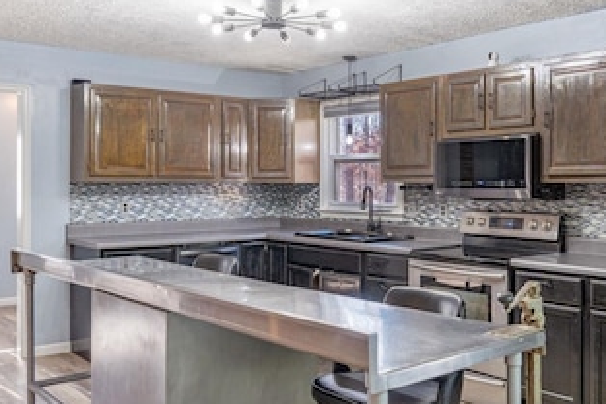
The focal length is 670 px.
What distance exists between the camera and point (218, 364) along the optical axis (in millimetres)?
2633

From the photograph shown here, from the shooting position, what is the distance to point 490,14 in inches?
170

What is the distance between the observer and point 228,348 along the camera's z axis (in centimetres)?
266

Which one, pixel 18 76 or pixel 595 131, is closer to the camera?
pixel 595 131

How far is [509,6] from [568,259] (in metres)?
1.57

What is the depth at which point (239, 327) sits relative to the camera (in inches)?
80.0

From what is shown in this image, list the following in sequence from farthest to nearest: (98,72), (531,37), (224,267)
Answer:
1. (98,72)
2. (531,37)
3. (224,267)

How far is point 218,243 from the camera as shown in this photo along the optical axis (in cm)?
542

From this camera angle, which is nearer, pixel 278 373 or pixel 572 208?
pixel 278 373

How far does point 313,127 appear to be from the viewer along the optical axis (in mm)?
6207

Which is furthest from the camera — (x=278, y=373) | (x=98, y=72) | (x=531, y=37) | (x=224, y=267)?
(x=98, y=72)

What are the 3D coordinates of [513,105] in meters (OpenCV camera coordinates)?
(1.37, -0.63, 4.39)

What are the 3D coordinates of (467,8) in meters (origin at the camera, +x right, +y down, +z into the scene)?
(1.02, -1.21, 4.18)

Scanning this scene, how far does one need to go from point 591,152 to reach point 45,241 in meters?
4.01

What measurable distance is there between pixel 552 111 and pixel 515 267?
1.01 meters

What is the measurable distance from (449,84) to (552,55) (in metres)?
0.70

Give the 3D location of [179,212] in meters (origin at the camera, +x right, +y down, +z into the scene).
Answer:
(-1.12, 0.09, 6.10)

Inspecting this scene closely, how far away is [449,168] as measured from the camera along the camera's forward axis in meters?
4.76

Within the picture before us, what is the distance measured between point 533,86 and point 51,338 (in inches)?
160

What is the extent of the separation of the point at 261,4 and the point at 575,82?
195 cm

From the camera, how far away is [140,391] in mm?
2666

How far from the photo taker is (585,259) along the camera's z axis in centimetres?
401
